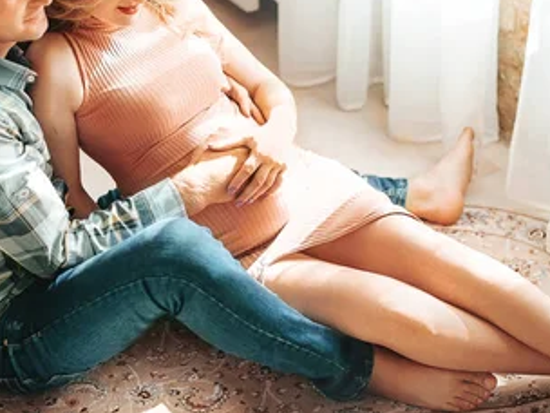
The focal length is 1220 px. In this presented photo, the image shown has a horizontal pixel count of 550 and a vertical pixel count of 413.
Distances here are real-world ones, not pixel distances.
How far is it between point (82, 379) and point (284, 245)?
43 cm

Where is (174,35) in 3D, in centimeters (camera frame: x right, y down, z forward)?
(-17, -29, 208)

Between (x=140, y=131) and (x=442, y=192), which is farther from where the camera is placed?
(x=442, y=192)

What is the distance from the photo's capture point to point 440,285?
79.3 inches

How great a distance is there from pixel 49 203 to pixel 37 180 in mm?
40

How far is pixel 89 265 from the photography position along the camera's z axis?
1.87 meters

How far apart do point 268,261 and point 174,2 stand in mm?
475

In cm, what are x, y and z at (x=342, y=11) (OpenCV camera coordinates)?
(16, -47, 296)

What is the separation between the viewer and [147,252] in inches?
72.3

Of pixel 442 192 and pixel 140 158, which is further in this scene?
pixel 442 192

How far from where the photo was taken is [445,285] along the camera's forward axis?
2009 millimetres

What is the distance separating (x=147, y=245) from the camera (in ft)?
6.04

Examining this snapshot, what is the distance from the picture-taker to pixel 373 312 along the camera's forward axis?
194 cm

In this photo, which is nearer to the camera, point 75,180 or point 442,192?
point 75,180

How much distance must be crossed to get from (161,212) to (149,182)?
147 millimetres

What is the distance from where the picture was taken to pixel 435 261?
2.02 metres

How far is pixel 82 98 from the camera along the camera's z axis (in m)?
1.96

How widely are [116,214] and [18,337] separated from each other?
248mm

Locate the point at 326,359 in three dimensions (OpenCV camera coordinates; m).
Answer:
(0.08, 0.24, 1.94)

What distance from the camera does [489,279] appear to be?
1.97m

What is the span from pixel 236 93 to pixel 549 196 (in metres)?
0.77
